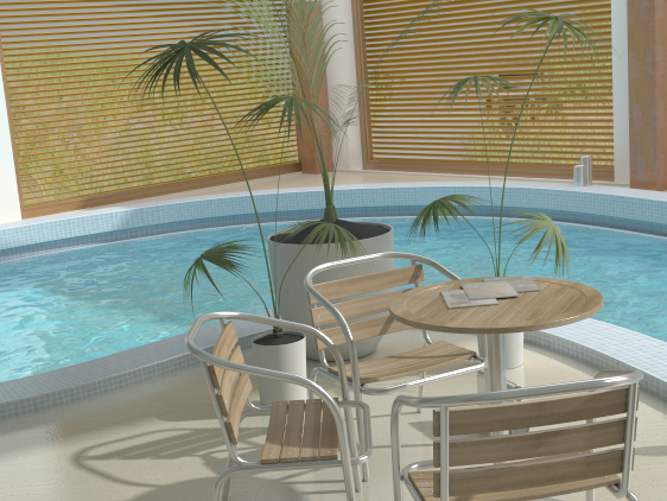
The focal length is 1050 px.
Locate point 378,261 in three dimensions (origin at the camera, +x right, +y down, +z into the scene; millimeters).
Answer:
(223, 58, 5296)

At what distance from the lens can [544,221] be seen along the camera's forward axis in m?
4.83

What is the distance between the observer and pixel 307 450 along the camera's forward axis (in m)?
3.26

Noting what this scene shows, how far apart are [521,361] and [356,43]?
29.7 ft

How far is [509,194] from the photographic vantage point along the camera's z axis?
10751 mm

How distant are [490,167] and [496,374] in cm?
895

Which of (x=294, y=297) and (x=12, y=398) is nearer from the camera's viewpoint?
(x=12, y=398)

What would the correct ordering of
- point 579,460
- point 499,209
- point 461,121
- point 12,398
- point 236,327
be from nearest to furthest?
point 579,460 < point 12,398 < point 236,327 < point 499,209 < point 461,121

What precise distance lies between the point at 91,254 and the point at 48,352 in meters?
3.69

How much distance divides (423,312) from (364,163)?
10532mm

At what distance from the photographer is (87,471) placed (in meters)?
4.19

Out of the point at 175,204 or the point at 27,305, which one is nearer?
the point at 27,305

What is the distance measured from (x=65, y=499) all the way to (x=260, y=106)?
1.75 metres

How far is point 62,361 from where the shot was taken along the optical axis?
677cm

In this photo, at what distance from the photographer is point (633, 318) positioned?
6.77 metres

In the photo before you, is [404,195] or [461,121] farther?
[461,121]

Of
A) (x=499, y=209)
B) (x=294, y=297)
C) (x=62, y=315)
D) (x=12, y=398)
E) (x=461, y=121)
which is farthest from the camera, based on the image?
(x=461, y=121)

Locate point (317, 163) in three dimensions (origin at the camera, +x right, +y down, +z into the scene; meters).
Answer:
(-0.21, -1.14, 13.80)

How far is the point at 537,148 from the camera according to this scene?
59.8 feet

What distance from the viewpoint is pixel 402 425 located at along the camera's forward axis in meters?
4.44

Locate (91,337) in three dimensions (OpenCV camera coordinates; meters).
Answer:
(-1.69, 0.61, 7.32)

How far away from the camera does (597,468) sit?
2756mm

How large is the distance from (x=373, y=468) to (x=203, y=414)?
1.06 meters
